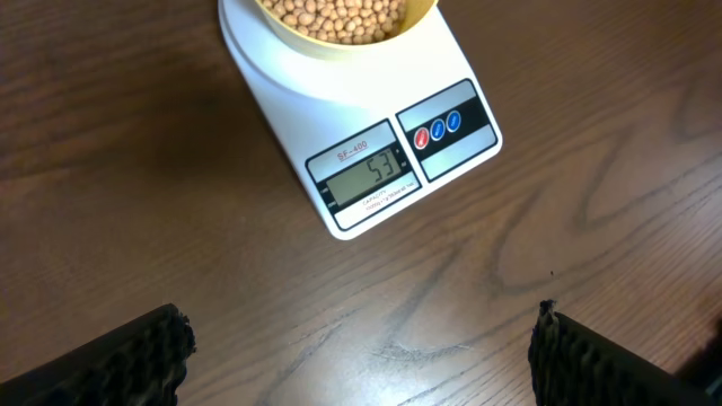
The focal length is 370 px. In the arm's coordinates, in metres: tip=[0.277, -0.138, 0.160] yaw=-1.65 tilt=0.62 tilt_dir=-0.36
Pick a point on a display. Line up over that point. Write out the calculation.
Display: at (377, 168)
Going straight down, the gripper lands at: (315, 283)
Offset right in the image ≈ 0.039 m
Offset up in the image ≈ 0.079 m
Image right, in the arm's axes = (cos(yaw), sin(yaw)) = (cos(-1.65), sin(-1.65)) = (-0.079, -0.997)
Image up, in the arm's axes = (-sin(yaw), cos(yaw)) = (0.997, -0.079)
Move = offset right · image right + offset up · image up = 0.039 · (-0.079, -0.997) + 0.079 · (0.997, -0.079) = (0.076, -0.045) m
New position = tip + move = (0.277, -0.138) + (0.076, -0.045) = (0.353, -0.183) m
Length of the move = √(0.076² + (-0.045)²) = 0.088 m
Lined up already (within 0.02 m)? 0.088 ≥ 0.02, so no
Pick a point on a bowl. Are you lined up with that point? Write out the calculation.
Bowl: at (311, 46)
Going straight down, the gripper lands at: (315, 283)
Offset right in the image ≈ -0.012 m
Offset up in the image ≈ 0.133 m
Image right, in the arm's axes = (cos(yaw), sin(yaw)) = (cos(-1.65), sin(-1.65)) = (-0.079, -0.997)
Image up, in the arm's axes = (-sin(yaw), cos(yaw)) = (0.997, -0.079)
Move = offset right · image right + offset up · image up = -0.012 · (-0.079, -0.997) + 0.133 · (0.997, -0.079) = (0.134, 0.001) m
New position = tip + move = (0.277, -0.138) + (0.134, 0.001) = (0.411, -0.137) m
Length of the move = √(0.134² + 0.001²) = 0.134 m
Lined up (within 0.02 m)? 0.134 ≥ 0.02, so no
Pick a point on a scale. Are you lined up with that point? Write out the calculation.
Scale: at (381, 120)
Going straight down, the gripper lands at: (315, 283)
Offset right in the image ≈ 0.040 m
Offset up in the image ≈ 0.113 m
Image right, in the arm's axes = (cos(yaw), sin(yaw)) = (cos(-1.65), sin(-1.65)) = (-0.079, -0.997)
Image up, in the arm's axes = (-sin(yaw), cos(yaw)) = (0.997, -0.079)
Move = offset right · image right + offset up · image up = 0.040 · (-0.079, -0.997) + 0.113 · (0.997, -0.079) = (0.110, -0.049) m
New position = tip + move = (0.277, -0.138) + (0.110, -0.049) = (0.387, -0.187) m
Length of the move = √(0.110² + (-0.049)²) = 0.120 m
Lined up (within 0.02 m)? 0.120 ≥ 0.02, so no
